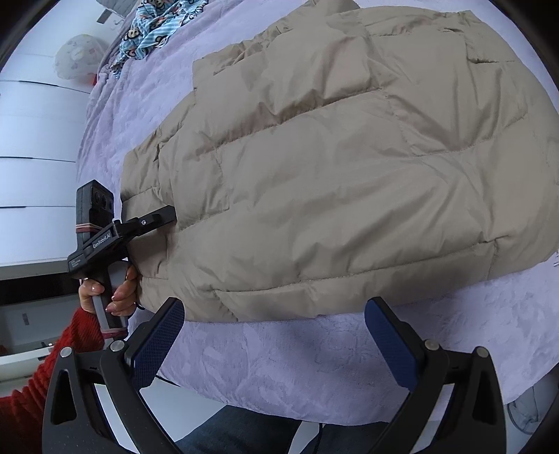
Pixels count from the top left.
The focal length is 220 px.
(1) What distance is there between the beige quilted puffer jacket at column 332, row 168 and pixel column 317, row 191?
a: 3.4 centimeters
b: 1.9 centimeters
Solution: b: 1.9 centimeters
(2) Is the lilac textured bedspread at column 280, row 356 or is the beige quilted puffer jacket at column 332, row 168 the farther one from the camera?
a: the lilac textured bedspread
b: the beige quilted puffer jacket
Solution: a: the lilac textured bedspread
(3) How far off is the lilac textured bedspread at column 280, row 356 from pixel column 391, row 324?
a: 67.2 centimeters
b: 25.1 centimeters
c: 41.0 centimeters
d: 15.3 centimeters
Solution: d: 15.3 centimeters
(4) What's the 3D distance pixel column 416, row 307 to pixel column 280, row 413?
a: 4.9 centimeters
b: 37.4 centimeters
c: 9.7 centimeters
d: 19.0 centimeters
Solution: d: 19.0 centimeters
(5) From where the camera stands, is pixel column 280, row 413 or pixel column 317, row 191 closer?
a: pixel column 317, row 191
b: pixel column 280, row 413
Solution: a: pixel column 317, row 191
